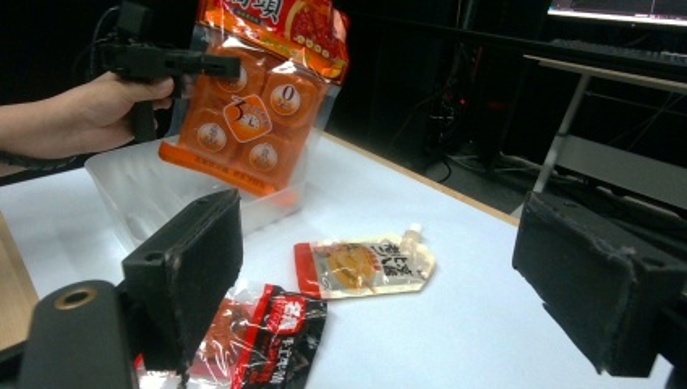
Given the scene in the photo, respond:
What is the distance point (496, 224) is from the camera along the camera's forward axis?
50.6 centimetres

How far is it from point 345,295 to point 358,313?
22 millimetres

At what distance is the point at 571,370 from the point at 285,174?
1.196 feet

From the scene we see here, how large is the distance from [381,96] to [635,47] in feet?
3.092

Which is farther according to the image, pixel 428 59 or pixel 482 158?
pixel 482 158

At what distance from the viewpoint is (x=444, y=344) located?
13.02 inches

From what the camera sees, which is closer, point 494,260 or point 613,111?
point 494,260

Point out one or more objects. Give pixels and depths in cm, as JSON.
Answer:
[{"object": "raised bag", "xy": [258, 98], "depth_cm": 42.5}]

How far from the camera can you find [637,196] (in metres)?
1.805

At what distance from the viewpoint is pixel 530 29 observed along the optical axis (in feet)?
4.792

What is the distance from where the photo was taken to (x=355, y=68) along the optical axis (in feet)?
4.973

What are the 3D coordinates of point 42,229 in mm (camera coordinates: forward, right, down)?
(426, -365, 42)

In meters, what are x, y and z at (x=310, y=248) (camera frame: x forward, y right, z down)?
(0.416, -0.037, 0.063)

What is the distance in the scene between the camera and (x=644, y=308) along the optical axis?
0.197 feet

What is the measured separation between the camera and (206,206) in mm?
85

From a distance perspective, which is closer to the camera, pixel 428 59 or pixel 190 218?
pixel 190 218

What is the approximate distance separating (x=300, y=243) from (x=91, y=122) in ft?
0.850

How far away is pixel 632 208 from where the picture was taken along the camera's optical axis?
1.765 m
